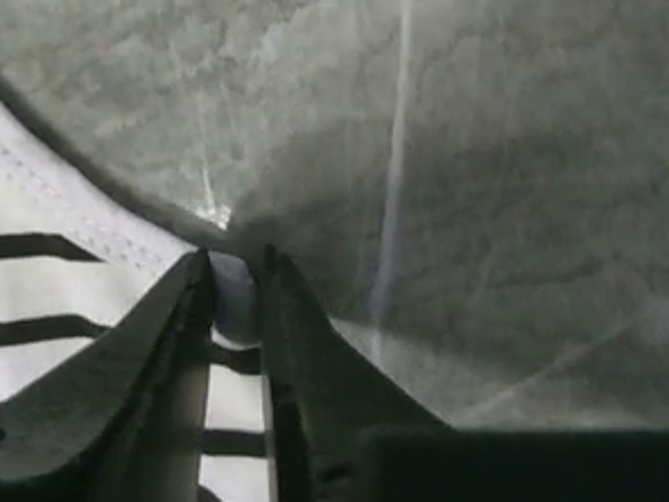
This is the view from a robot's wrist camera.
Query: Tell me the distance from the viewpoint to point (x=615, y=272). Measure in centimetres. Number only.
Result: 13.0
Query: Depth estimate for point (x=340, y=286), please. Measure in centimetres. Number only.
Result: 14.7
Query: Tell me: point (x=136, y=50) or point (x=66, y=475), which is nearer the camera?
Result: point (x=66, y=475)
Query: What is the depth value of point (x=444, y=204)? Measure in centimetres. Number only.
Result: 13.4
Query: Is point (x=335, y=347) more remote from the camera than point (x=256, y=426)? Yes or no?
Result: No
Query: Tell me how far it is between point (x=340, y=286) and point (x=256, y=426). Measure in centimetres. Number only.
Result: 3.6
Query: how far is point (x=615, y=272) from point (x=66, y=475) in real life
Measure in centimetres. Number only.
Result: 8.9
